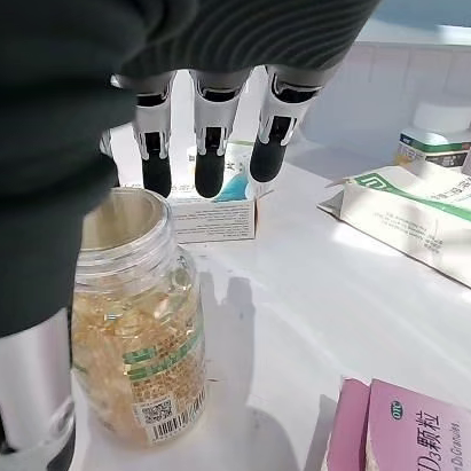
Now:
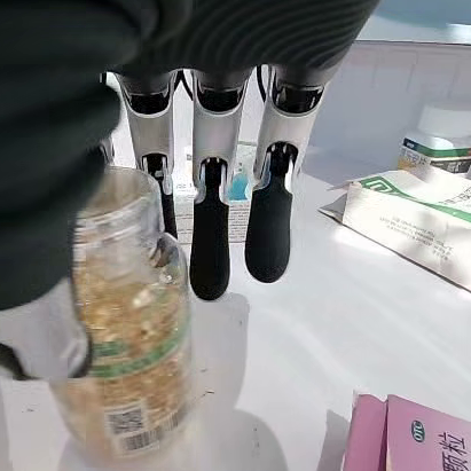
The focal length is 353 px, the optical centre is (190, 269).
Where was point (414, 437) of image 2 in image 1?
[393, 415]
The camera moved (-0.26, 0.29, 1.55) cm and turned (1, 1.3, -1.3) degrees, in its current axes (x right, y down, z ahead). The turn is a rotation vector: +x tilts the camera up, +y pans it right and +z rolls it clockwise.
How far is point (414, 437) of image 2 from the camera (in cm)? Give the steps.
Same point in image 1: (393, 415)
Lens distortion: small
Corrected for the turn = (393, 415) rotated by (-1, -1.3, 1.3) degrees = (381, 425)
Shift in x = 381 - 414 = -33 px
Pixels from centre = 381 - 190 = 191 px
Depth = (focal length * move right - pixels from centre * move ahead) / shift = (353 * (-0.26) - 191 * 1.55) / (-33) = (-91.78 - 296.05) / (-33) = -387.83 / (-33) = 11.8 cm
